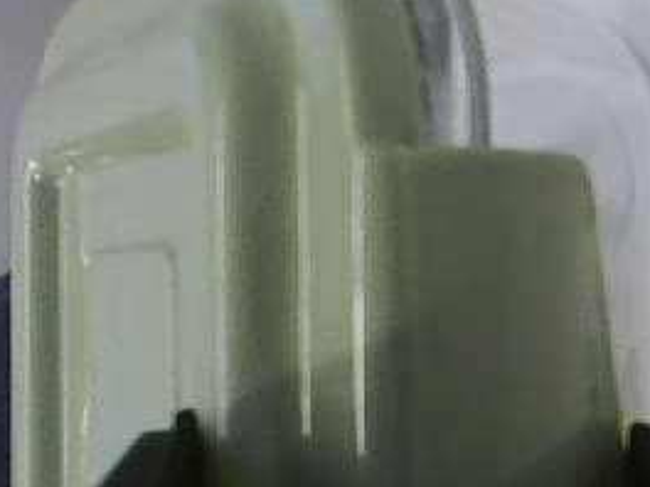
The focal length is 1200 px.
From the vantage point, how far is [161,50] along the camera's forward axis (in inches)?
4.93

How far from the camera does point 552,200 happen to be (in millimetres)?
102

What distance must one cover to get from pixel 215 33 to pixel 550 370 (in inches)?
1.75

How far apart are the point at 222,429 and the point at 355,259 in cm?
2.2

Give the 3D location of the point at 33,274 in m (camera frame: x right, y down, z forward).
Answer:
(-0.038, 0.004, 0.162)

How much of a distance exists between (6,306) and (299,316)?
37.2 cm

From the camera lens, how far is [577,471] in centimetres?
10.0

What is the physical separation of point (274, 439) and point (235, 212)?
0.067 feet

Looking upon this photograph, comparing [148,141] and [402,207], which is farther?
[148,141]

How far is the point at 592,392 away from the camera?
0.336ft

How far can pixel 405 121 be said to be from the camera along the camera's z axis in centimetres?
10.0

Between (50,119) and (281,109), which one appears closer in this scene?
(281,109)

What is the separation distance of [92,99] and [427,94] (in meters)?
0.056

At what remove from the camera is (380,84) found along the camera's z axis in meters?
0.101

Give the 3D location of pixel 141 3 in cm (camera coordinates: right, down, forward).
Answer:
(-2.0, -2.7, 13.8)

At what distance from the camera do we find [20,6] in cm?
133.3

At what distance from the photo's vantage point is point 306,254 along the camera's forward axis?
103mm

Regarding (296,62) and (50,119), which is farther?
(50,119)

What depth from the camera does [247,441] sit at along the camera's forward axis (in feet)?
0.345

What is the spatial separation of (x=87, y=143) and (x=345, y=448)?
0.066m

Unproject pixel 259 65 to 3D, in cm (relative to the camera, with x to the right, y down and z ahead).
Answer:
(-0.6, -1.6, 11.0)
